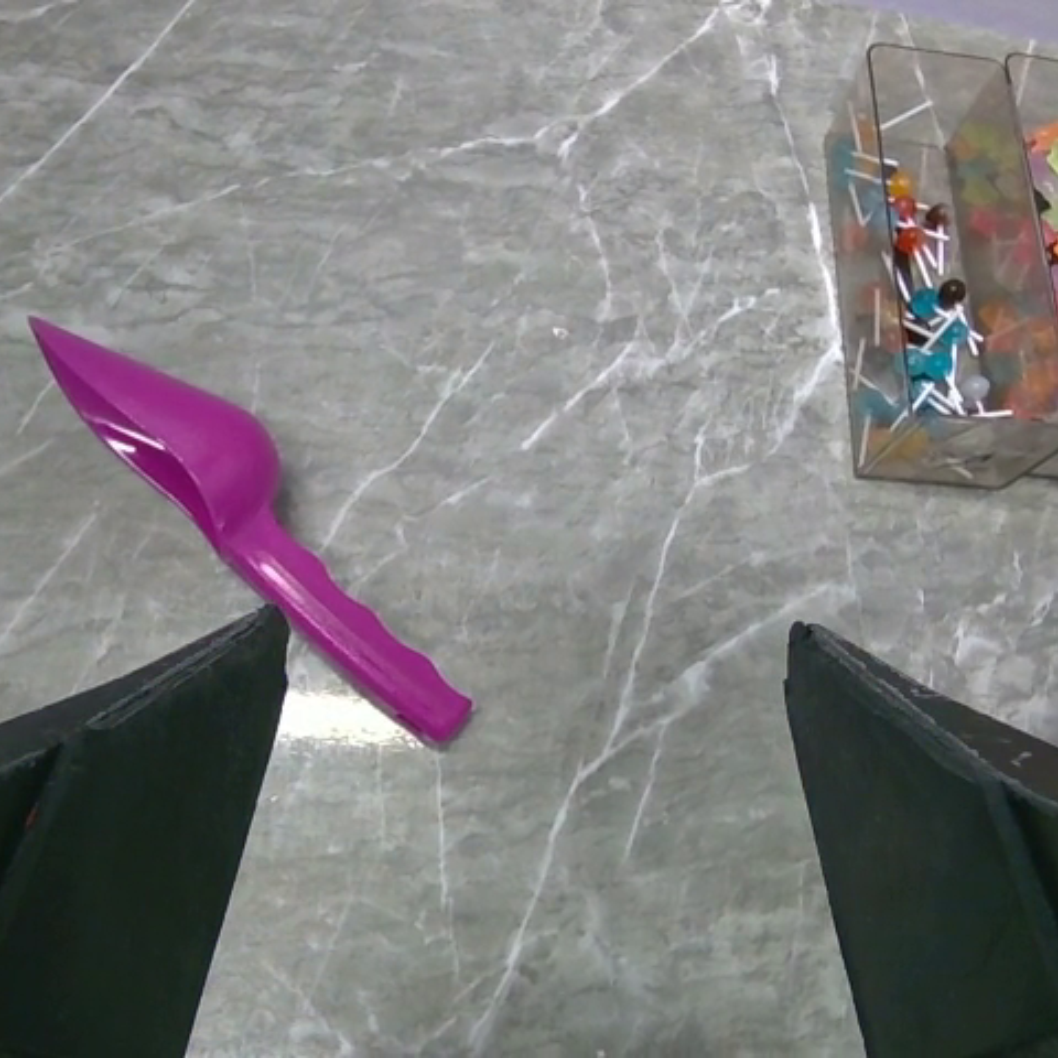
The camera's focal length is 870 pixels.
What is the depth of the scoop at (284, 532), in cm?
33.0
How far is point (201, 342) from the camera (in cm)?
39.4
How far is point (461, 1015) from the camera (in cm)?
31.8
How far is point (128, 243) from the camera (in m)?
0.405
